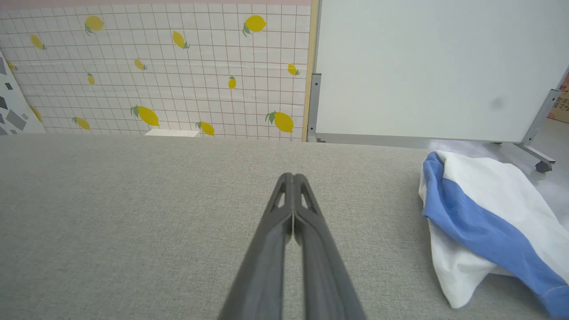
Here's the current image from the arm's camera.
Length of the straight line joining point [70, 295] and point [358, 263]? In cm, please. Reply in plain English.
Taking depth into account, point [70, 295] and point [358, 263] are 25.3 centimetres apart.
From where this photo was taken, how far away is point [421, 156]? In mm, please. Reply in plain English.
The z-distance from the camera to point [421, 156] is 418 millimetres.
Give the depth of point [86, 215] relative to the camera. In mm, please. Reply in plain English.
Relative to the camera, point [86, 215] sits at a depth of 242 millimetres.
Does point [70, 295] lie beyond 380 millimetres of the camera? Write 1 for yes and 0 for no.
0
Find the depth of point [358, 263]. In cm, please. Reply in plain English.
The z-distance from the camera to point [358, 263] is 20.8 centimetres.
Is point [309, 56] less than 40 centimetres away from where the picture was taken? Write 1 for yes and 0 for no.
0
